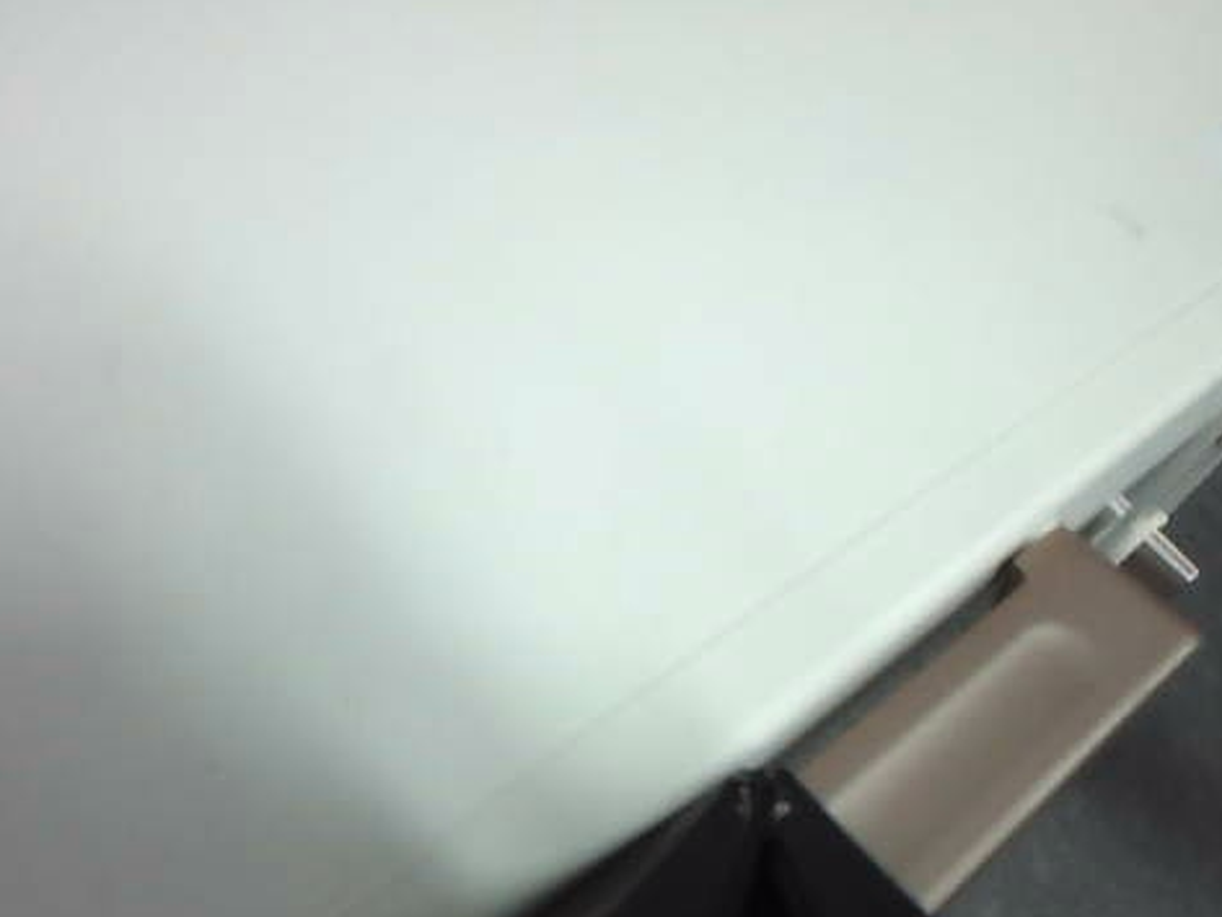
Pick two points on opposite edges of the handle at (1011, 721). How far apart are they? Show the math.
True size ~ 2.2 cm
Opposite edges: (942, 653), (1065, 775)
Size in pixels = sqrt((1065 - 942)**2 + (775 - 653)**2) = 173 px
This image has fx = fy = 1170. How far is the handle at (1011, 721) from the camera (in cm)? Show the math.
Depth = focal length * true size / size in pixels = 1170 * 2.2 / 173 = 14.9 cm
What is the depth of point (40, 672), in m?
0.125
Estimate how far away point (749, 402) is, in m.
0.161
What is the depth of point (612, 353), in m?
0.160
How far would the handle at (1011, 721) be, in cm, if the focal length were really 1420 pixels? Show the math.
Depth = focal length * true size / size in pixels = 1420 * 2.2 / 173 = 18.1 cm
